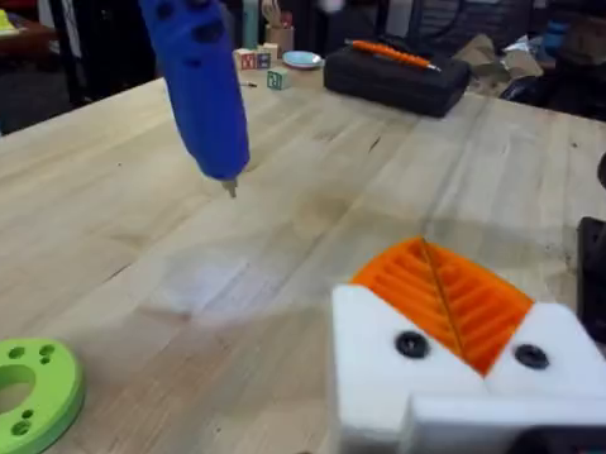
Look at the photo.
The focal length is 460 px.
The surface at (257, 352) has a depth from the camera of 35.4 centimetres.
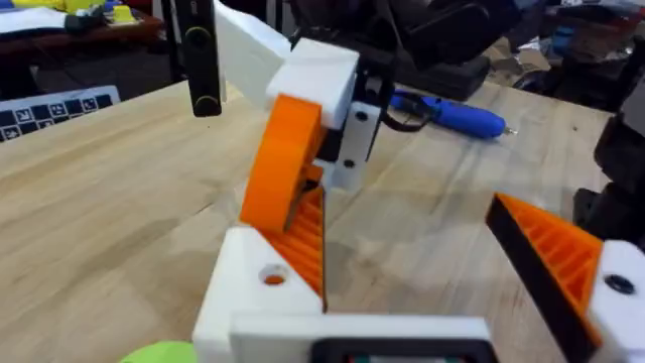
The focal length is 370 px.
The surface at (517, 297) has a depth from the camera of 36.4 centimetres.
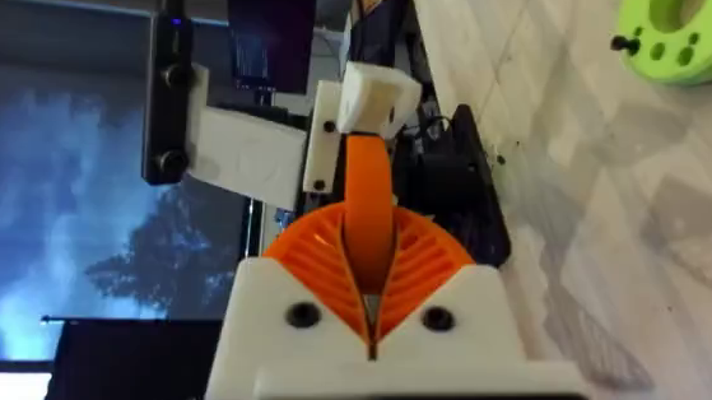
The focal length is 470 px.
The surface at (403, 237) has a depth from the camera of 17.5 centimetres.
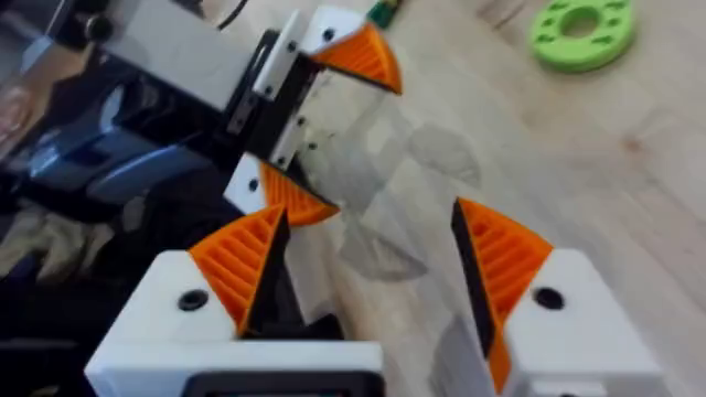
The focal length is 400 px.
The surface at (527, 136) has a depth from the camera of 39.4 centimetres.
